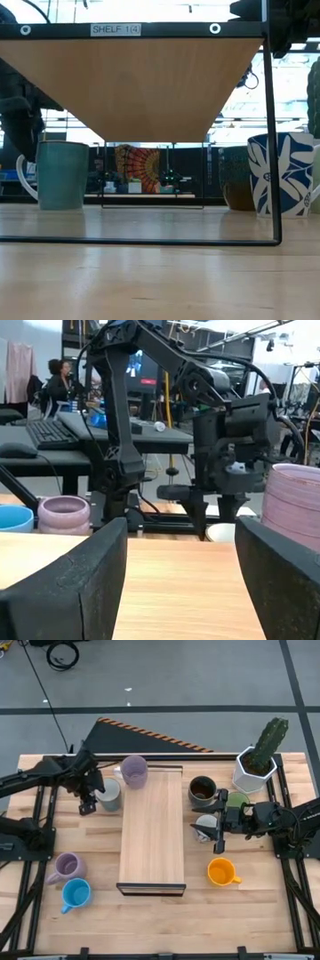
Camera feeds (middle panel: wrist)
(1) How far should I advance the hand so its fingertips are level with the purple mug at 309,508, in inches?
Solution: roughly 5.9 in
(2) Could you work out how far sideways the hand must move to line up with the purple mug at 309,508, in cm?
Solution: right: 13.1 cm
